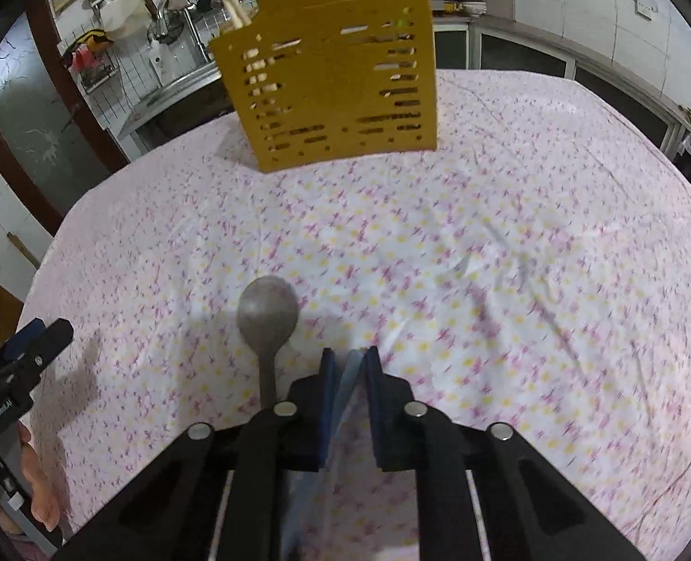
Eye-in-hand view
Estimate how far from the lens point column 265, row 382 is.
A) 22 cm B) 13 cm
Answer: B
Estimate how far from the lens the white cloth at column 509, row 265 is.
A) 8 cm B) 14 cm
Answer: B
Estimate how far from the lens the mustard-yellow slotted holder at column 334, row 81 is.
A) 11 cm B) 6 cm C) 16 cm D) 8 cm
Answer: C
Estimate how far from the lens the dull grey spoon at column 268, row 315 is.
A) 14 cm B) 29 cm
Answer: A
Estimate how far from the lens point column 141, row 165 is.
A) 33 cm B) 66 cm C) 135 cm D) 273 cm
Answer: A
Estimate how far from the lens point column 520, row 230 is.
A) 15 cm B) 4 cm C) 7 cm
Answer: A
